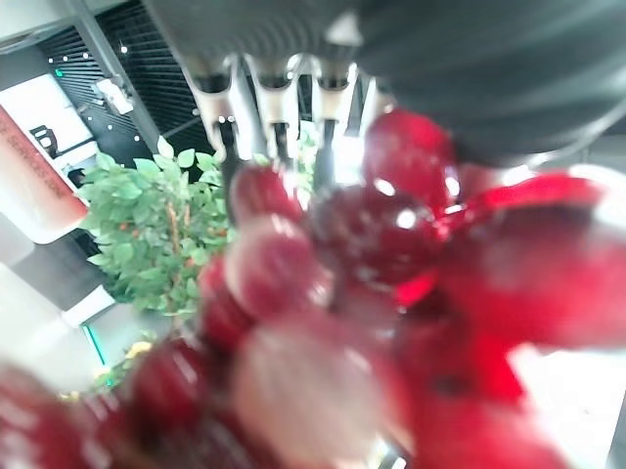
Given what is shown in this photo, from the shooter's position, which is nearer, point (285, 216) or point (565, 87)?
point (565, 87)

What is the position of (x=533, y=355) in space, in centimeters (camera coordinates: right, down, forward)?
(7.5, 3.6, 10.8)

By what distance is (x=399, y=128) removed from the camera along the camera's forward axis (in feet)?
0.442

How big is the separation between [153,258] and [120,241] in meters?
0.090

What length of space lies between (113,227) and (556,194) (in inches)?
37.46

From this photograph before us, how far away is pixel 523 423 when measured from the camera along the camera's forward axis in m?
0.099

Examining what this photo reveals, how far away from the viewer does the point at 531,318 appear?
0.100 meters

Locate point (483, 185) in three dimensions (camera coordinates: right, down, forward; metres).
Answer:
(0.065, -0.027, 0.122)

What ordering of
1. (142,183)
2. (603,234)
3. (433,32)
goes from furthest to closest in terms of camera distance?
(142,183)
(603,234)
(433,32)

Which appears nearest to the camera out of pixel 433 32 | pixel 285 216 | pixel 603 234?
pixel 433 32

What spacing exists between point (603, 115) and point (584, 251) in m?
0.039

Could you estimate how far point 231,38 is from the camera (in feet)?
0.309

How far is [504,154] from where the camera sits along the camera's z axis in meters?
0.097

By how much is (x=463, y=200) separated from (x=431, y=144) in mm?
28

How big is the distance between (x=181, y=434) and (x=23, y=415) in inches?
1.81

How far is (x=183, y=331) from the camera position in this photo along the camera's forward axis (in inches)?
5.05

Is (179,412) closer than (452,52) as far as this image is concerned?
No

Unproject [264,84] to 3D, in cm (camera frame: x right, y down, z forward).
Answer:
(-2.5, -7.6, 13.9)

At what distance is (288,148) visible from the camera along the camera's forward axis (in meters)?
0.181

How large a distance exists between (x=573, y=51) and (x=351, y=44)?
0.048m

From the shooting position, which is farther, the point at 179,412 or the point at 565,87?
the point at 179,412

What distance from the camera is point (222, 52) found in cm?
10.2

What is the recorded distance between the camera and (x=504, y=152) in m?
0.095
